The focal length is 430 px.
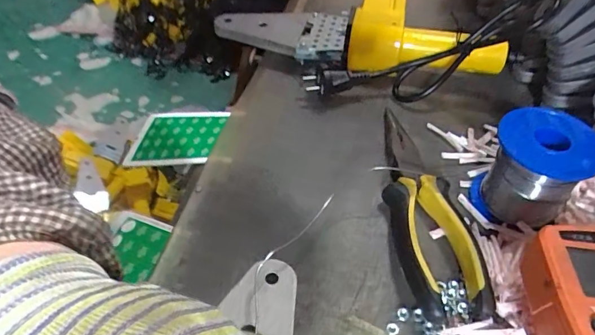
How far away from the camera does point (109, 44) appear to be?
79.19 inches

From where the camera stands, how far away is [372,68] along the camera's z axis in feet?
1.23

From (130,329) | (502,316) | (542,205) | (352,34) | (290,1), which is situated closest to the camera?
(130,329)

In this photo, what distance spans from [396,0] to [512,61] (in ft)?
0.40

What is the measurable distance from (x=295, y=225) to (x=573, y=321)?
16.0 cm

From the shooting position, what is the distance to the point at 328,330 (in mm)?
239

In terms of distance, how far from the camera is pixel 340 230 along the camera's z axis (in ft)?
0.93

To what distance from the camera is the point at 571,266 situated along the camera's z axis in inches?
7.81

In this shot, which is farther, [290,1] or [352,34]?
[290,1]

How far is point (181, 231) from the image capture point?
0.28m

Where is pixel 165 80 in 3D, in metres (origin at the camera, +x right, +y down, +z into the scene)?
(-0.571, -0.378, 1.893)

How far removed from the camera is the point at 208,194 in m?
0.30

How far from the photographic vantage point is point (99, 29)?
2.20 m

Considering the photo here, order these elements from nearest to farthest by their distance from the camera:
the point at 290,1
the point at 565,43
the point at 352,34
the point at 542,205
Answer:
the point at 542,205 → the point at 565,43 → the point at 352,34 → the point at 290,1

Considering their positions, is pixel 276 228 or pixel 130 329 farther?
pixel 276 228

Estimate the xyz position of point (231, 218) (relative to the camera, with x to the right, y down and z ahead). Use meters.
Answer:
(-0.044, 0.034, 0.286)

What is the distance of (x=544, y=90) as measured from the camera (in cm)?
36.7

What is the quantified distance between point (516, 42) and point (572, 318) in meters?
0.26

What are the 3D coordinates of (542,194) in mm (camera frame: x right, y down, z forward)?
(149, 16, 259)

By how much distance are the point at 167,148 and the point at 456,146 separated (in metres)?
0.23

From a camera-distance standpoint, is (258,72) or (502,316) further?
(258,72)

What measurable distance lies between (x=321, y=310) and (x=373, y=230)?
0.07m

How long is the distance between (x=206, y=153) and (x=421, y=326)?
0.643 feet
